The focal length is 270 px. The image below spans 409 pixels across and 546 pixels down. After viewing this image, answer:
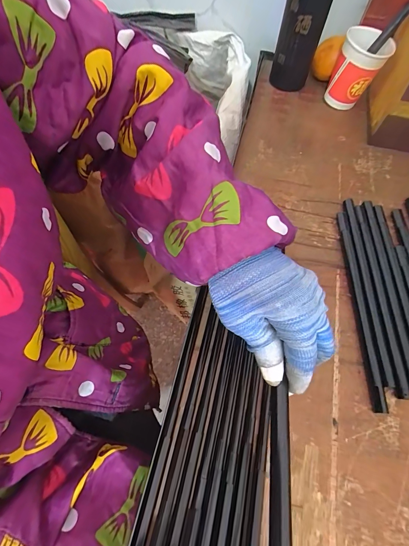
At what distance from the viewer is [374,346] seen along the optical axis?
28.2 cm

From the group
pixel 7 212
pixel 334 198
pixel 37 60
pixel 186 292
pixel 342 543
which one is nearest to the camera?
pixel 7 212

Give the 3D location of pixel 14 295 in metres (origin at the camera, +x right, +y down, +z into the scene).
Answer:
(-0.116, 0.013, 0.162)

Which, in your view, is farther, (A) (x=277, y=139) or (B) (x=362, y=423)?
(A) (x=277, y=139)

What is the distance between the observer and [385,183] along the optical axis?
384mm

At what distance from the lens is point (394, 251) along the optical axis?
0.323 m

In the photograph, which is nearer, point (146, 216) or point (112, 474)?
point (146, 216)

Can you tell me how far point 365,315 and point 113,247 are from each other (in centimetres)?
50.7

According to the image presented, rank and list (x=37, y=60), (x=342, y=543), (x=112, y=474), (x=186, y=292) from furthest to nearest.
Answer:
(x=186, y=292) > (x=112, y=474) > (x=342, y=543) > (x=37, y=60)

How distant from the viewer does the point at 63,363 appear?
28.7 centimetres

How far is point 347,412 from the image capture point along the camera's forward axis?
0.255m

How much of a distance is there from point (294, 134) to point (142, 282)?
547 mm

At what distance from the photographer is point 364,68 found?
397 mm

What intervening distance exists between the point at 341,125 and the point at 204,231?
41.3 centimetres

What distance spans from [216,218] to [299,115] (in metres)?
0.382

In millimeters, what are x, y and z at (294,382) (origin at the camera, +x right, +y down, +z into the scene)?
(62, 76, 185)

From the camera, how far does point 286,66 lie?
1.628 ft

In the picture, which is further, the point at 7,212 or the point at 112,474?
the point at 112,474

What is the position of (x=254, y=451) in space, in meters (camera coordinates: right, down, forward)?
(0.043, 0.155, 0.232)

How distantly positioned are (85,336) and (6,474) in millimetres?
140

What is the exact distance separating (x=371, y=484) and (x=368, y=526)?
0.029 meters

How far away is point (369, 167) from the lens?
1.310ft

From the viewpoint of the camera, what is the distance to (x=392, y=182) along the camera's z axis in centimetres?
38.3
